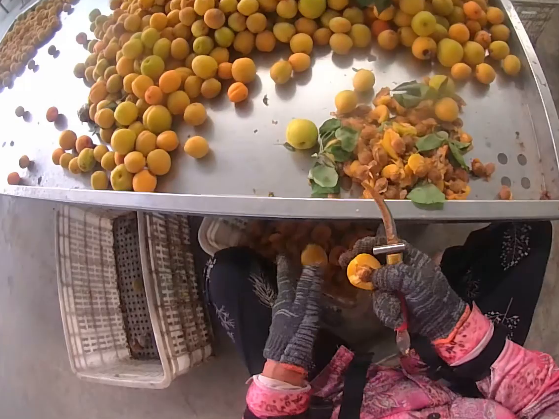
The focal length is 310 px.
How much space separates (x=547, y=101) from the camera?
32.0 centimetres

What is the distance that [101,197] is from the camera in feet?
1.495

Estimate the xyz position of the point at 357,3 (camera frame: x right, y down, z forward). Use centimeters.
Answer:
(13.3, -36.8, 44.0)

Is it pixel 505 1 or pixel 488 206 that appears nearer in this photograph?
pixel 488 206

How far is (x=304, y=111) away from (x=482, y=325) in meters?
0.401

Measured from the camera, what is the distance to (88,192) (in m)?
0.458

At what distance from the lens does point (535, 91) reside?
0.342 m

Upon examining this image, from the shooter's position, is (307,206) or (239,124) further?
(239,124)

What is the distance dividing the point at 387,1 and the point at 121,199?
0.551 meters

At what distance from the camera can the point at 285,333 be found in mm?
319

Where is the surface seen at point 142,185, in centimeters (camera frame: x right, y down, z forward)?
(-22.5, -3.5, 46.3)

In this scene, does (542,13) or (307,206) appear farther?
(542,13)

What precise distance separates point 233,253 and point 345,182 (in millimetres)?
195

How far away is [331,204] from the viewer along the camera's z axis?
365mm

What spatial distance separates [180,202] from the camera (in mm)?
418

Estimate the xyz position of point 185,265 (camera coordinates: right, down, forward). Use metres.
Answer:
(-0.251, 0.153, 0.780)

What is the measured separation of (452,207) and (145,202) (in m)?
0.438

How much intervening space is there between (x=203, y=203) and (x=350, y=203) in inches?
7.59

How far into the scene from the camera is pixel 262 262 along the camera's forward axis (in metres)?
0.459

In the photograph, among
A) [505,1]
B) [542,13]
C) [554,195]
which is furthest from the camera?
[542,13]

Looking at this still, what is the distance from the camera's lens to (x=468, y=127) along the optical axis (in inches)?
15.98

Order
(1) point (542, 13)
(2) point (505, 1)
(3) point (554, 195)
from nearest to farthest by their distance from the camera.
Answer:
1. (3) point (554, 195)
2. (2) point (505, 1)
3. (1) point (542, 13)

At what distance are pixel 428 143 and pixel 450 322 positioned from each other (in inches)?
9.61
